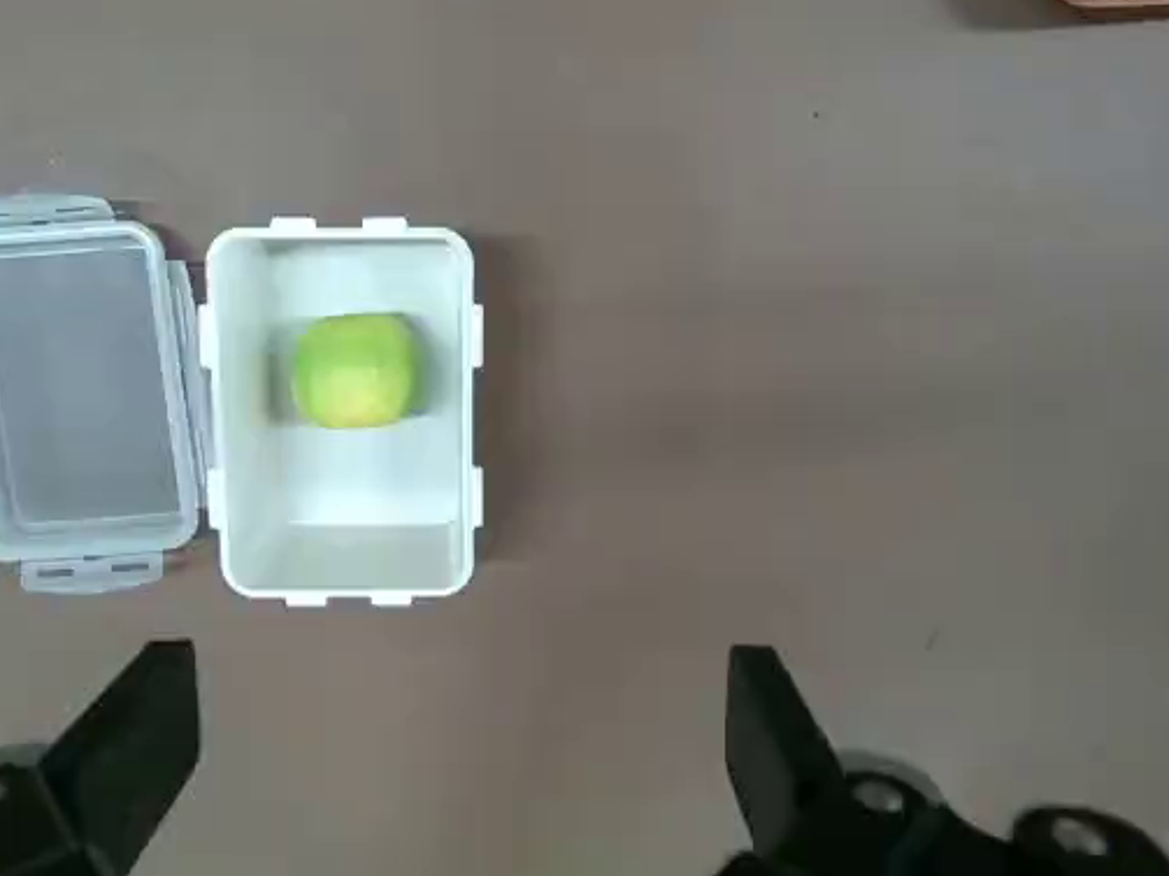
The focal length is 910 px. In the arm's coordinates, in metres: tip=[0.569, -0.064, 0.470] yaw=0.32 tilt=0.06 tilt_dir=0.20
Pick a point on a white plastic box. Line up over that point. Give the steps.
White plastic box: pixel (349, 563)
Going straight down, the gripper lands at: (473, 369)
Offset right in the picture ≈ -0.081 m
Offset up in the picture ≈ -0.130 m
Picture right, in the arm's axes = (cos(yaw), sin(yaw)) = (cos(0.32), sin(0.32)) = (0.949, 0.315)
Picture up, in the arm's axes = (-sin(yaw), cos(yaw)) = (-0.315, 0.949)
Move = offset right * picture right + offset up * picture up = -0.081 * (0.949, 0.315) + (-0.130) * (-0.315, 0.949) = (-0.036, -0.149) m
Target = tip + move = (0.569, -0.064) + (-0.036, -0.149) = (0.533, -0.213) m
Length of the move = sqrt((-0.036)^2 + (-0.149)^2) = 0.153 m
Lined up to begin with (within 0.02 m)? 0.153 >= 0.02, so no
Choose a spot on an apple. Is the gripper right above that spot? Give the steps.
Apple: pixel (354, 370)
Going straight down, the gripper lands at: (473, 369)
Offset right in the picture ≈ -0.069 m
Offset up in the picture ≈ 0.000 m
Picture right, in the arm's axes = (cos(yaw), sin(yaw)) = (cos(0.32), sin(0.32)) = (0.949, 0.315)
Picture up, in the arm's axes = (-sin(yaw), cos(yaw)) = (-0.315, 0.949)
Move = offset right * picture right + offset up * picture up = -0.069 * (0.949, 0.315) + 0.000 * (-0.315, 0.949) = (-0.065, -0.022) m
Target = tip + move = (0.569, -0.064) + (-0.065, -0.022) = (0.504, -0.086) m
Length of the move = sqrt((-0.065)^2 + (-0.022)^2) = 0.069 m
Lined up (within 0.02 m)? 0.069 >= 0.02, so no
